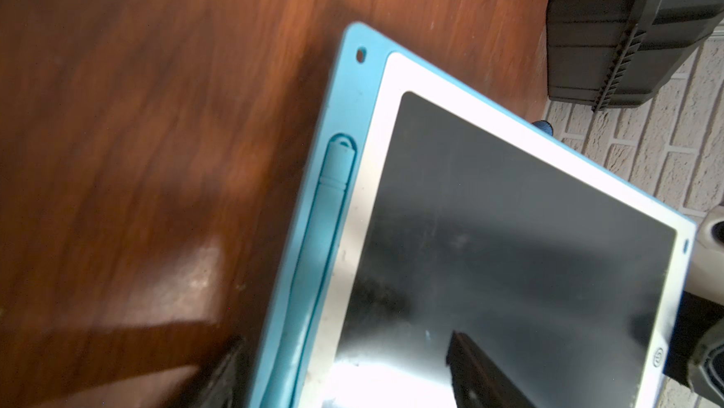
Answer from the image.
Input: Coming at the tablet from the side opposite the gripper: is that from the right or left in the image?
Output: Right.
Input: Which way should a wrist camera swing, right or left, to re-center its view from the tablet to the stylus?
Output: Left.
